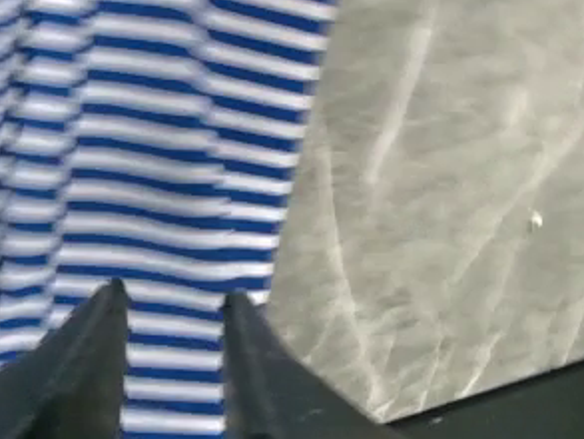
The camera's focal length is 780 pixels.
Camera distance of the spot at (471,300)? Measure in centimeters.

32.5 centimeters.

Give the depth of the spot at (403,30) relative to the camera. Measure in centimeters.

27.4 centimeters.

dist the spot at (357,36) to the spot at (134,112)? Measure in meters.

0.081 meters.

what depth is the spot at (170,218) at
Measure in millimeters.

252 millimeters.

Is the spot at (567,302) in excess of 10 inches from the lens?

Yes.

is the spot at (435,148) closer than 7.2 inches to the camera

No.

